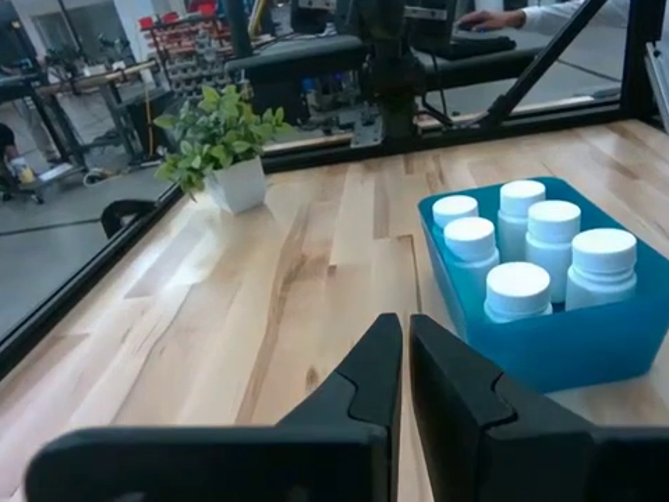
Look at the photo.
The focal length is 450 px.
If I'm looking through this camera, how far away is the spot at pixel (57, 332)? 44.0 cm
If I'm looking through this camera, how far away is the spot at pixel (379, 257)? 45.1 cm
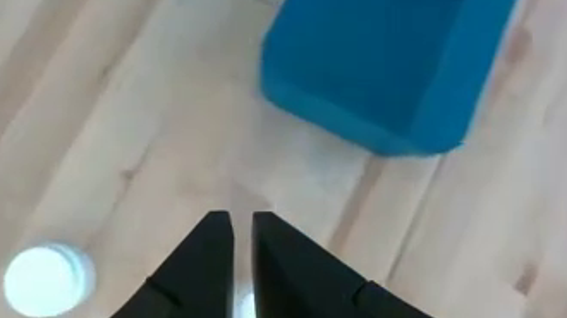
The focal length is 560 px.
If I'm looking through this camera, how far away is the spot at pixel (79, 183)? 34.9 cm
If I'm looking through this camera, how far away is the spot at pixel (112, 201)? 35.1 cm
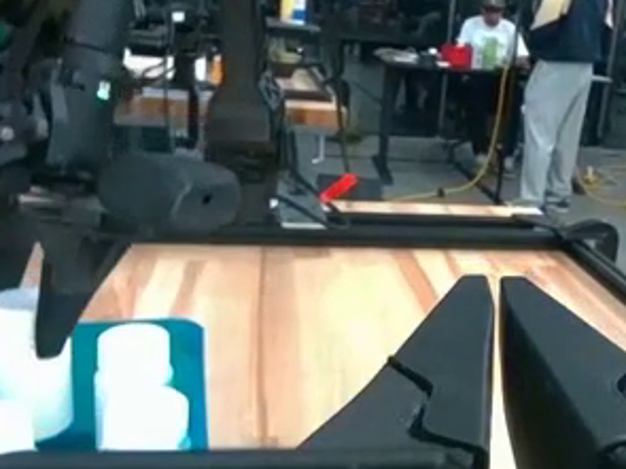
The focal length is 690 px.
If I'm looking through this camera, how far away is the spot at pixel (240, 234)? 75.7 cm
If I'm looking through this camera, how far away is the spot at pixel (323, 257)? 73.1 cm
